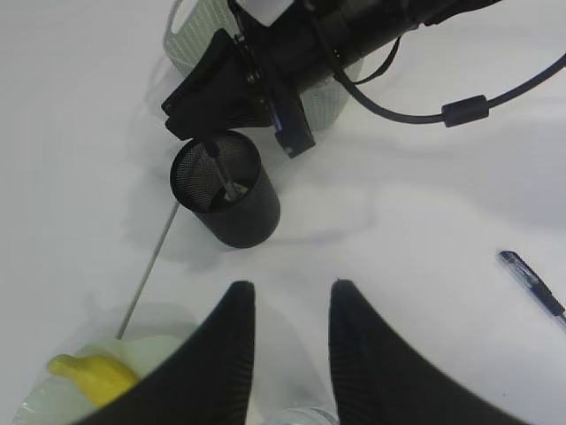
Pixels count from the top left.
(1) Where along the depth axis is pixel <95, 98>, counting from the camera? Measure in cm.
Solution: Close to 58.5 centimetres.
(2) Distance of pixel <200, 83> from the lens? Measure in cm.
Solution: 31.0 centimetres, roughly.
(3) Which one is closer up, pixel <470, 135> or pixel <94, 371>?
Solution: The closer one is pixel <94, 371>.
